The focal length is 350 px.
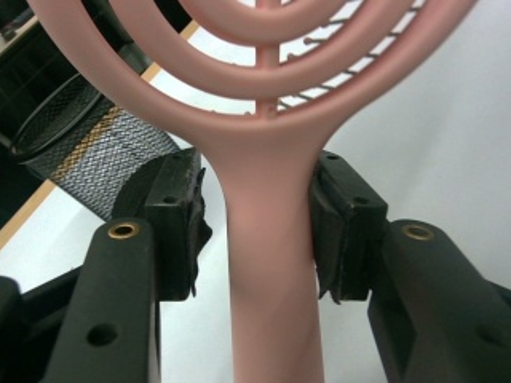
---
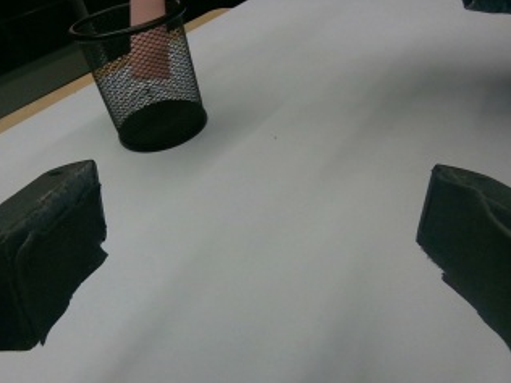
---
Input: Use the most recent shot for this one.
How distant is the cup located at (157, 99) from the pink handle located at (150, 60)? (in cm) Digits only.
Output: 3.0
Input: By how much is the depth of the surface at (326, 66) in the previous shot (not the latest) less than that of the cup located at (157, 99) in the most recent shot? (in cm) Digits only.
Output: 20.0
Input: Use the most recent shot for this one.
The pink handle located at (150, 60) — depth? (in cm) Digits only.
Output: 25.3
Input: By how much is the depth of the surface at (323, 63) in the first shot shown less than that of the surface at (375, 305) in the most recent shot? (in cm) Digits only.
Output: 9.4
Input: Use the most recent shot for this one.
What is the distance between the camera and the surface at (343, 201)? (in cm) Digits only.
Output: 22.1
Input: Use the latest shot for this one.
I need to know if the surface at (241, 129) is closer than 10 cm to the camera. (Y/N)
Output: N
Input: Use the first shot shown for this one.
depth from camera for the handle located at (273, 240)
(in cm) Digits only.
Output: 8.7
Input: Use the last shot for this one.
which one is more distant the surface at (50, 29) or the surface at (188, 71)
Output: surface at (50, 29)
